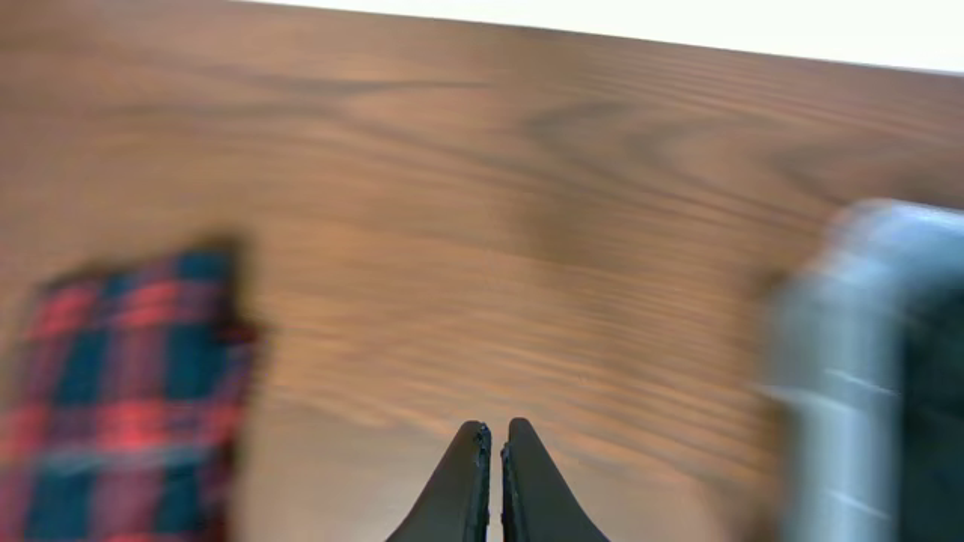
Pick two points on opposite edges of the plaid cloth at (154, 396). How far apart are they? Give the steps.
Physical size ≈ 13.9 cm
Opposite edges: (20, 396), (241, 396)
Size in pixels = 241 − 20 = 221 px
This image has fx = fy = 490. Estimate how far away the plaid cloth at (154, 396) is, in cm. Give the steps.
Depth = focal length × physical size ÷ size in pixels = 490 × 13.9 ÷ 221 = 30.8 cm
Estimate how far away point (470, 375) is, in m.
0.36
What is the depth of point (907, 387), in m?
0.33
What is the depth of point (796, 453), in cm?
32.5
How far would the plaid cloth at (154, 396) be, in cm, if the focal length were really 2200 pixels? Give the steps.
Depth = focal length × physical size ÷ size in pixels = 2200 × 13.9 ÷ 221 = 138.4 cm
